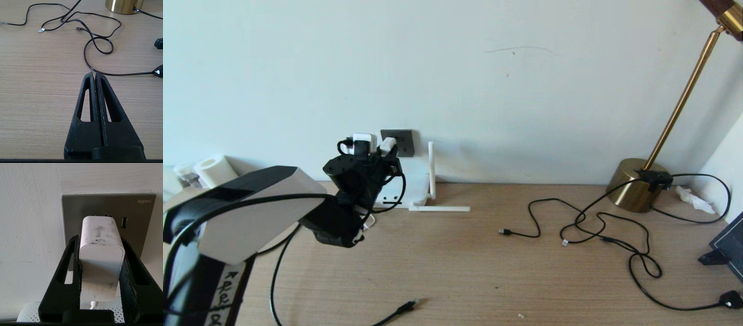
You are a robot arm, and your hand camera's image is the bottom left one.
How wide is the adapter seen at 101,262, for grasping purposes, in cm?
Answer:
About 2.9cm.
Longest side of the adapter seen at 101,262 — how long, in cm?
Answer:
Maybe 7.0cm.
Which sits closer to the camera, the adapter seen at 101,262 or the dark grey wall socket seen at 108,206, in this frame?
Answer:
Pretty sure it's the adapter.
